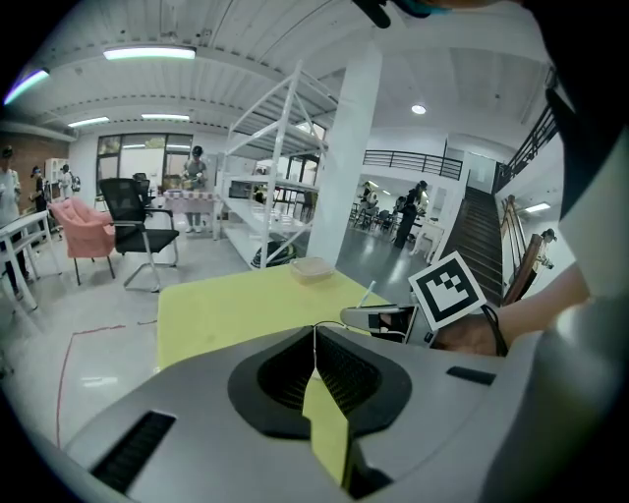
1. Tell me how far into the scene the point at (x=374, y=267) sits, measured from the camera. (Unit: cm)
about 192.2cm
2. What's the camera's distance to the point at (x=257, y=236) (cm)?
about 228.9cm
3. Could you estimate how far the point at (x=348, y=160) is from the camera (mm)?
about 1059mm
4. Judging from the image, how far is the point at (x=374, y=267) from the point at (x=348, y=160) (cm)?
about 138.3cm
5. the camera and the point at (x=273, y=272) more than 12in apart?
yes
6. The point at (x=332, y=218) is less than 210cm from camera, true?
yes
